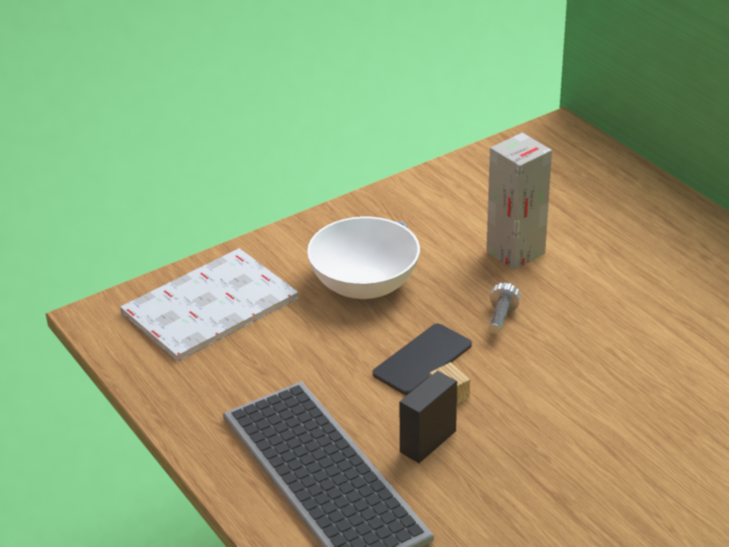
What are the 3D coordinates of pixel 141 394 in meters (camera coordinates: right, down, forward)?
(-0.329, 0.179, 2.134)

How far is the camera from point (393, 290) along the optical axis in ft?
7.489

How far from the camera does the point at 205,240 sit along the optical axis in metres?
3.504

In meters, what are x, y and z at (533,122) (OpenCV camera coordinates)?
(0.318, -0.284, 2.717)

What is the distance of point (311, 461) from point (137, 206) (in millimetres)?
1762

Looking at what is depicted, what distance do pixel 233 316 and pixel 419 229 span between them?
1.263 ft

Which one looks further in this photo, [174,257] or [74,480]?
[174,257]

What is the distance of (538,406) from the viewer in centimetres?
209.4

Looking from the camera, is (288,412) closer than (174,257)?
Yes

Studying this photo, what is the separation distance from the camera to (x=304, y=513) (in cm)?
191.9

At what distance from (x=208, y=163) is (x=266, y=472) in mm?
1894

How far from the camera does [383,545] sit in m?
1.866

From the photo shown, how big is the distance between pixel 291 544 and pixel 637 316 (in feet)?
2.284

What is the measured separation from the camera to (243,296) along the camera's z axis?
229.4 cm

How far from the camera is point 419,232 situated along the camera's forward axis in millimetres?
2445

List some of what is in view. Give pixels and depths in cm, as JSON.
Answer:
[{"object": "bowl", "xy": [364, 256], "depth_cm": 237.5}, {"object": "phone", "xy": [421, 358], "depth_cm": 217.3}]

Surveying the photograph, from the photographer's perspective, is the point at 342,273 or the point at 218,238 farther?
the point at 218,238

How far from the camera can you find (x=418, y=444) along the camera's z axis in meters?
1.984
